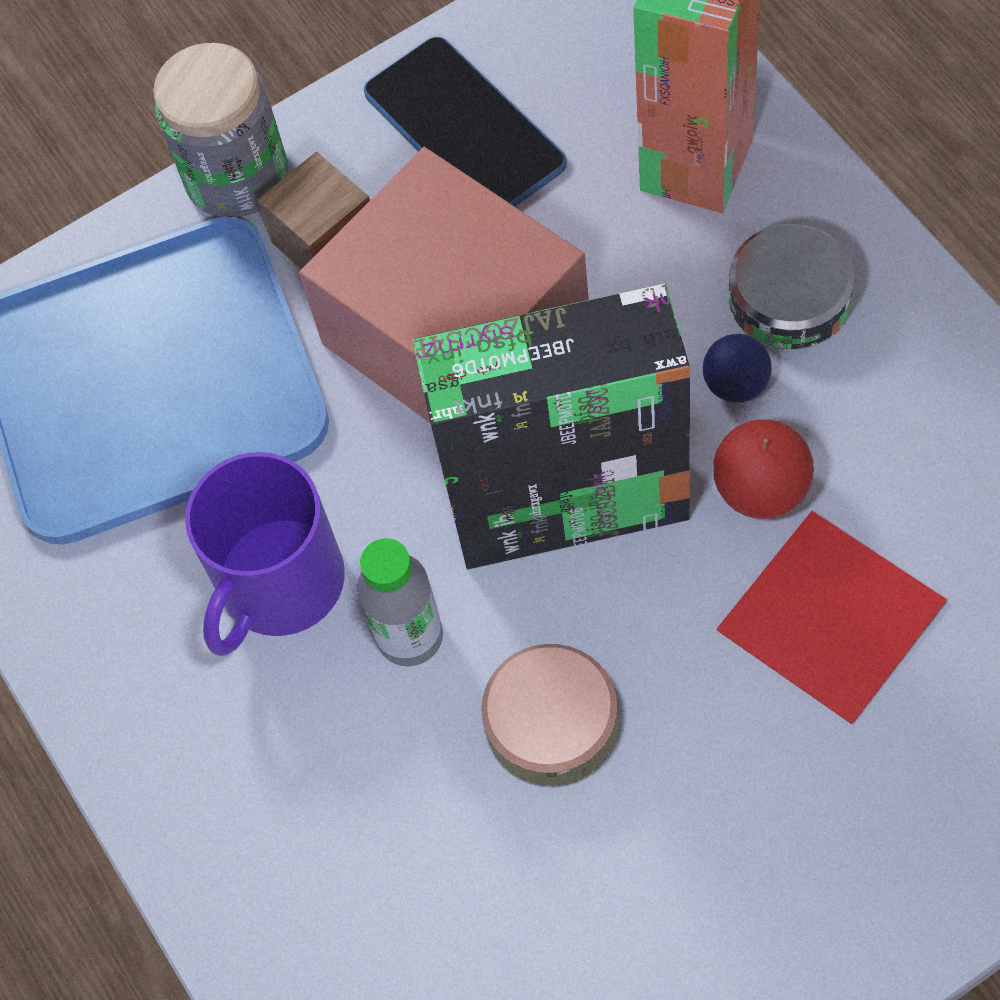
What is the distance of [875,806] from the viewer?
123.1 cm

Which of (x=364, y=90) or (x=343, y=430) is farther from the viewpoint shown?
(x=364, y=90)

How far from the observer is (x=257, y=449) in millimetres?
1373

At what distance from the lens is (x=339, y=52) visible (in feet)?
8.736

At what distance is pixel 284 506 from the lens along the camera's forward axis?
132.5cm

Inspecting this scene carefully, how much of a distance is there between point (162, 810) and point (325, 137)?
523 millimetres

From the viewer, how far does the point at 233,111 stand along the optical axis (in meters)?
1.362

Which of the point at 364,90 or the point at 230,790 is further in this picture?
the point at 364,90

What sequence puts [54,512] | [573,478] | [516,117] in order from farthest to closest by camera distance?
[516,117], [54,512], [573,478]

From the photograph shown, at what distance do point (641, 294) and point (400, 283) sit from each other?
0.693 ft

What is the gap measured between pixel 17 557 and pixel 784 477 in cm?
52.0

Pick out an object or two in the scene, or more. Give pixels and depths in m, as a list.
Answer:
- mug (258,534): 1.343 m
- can (550,714): 1.238 m

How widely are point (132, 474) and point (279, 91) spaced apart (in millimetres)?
1375

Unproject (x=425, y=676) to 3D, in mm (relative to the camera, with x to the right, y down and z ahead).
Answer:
(-48, 115, 1293)

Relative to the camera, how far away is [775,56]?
260.0cm

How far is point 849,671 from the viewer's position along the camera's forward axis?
1.267 metres

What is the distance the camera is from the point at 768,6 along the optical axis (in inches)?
103.77

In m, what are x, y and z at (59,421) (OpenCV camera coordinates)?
(-0.309, -0.055, 1.396)
